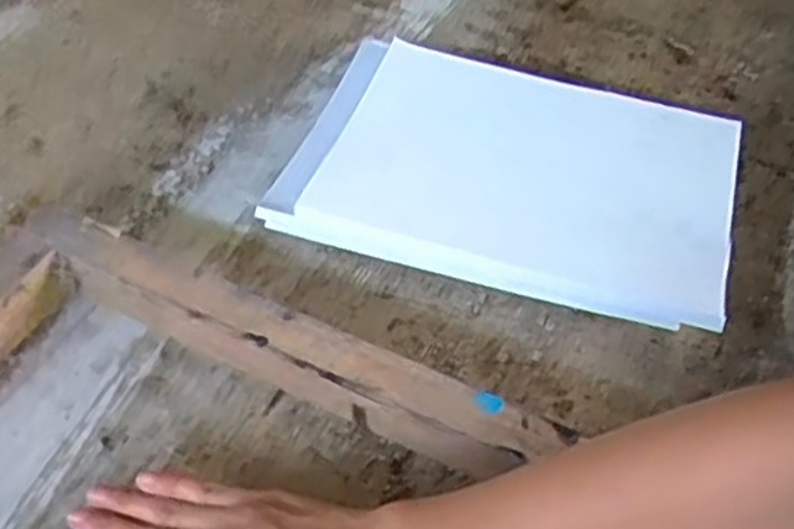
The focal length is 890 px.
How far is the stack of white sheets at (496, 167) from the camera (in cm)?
61.7
